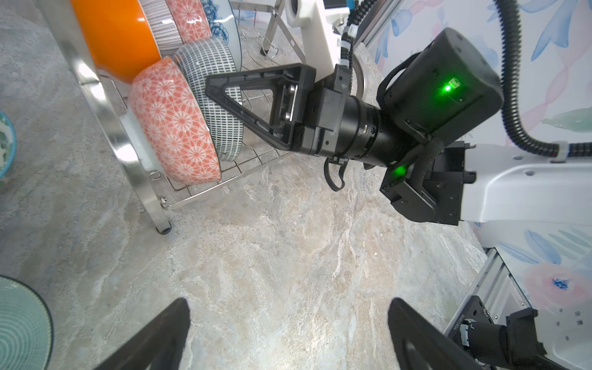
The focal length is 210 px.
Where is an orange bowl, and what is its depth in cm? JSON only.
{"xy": [114, 22], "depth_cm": 18.2}
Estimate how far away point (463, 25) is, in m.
0.528
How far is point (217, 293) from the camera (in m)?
0.259
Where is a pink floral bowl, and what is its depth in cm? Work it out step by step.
Location: (163, 103)
Edges: (148, 142), (201, 113)
Size in pixels = √((201 − 148)² + (142 − 113)²) = 60 px
Physical size ≈ 4.8 cm
Depth = focal length × physical size ÷ size in pixels = 210 × 4.8 ÷ 60 = 16.8 cm
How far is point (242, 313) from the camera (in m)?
0.263
